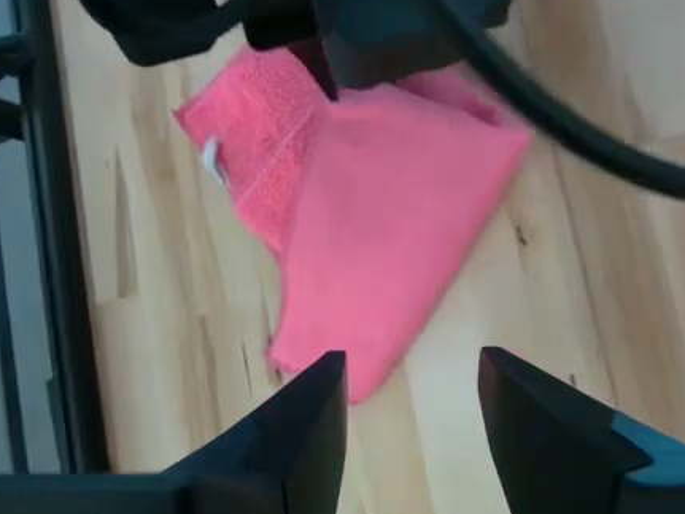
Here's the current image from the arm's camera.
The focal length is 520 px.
What is the projected distance from the fingertips to the pink towel seen at <369, 174> along the approach direction?
[A] 17.5 centimetres [B] 9.1 centimetres [C] 33.6 centimetres

[A]

sideways and vertical correction to aim the gripper at the pink towel seen at <369, 174>?

left 0.7 centimetres, up 1.7 centimetres

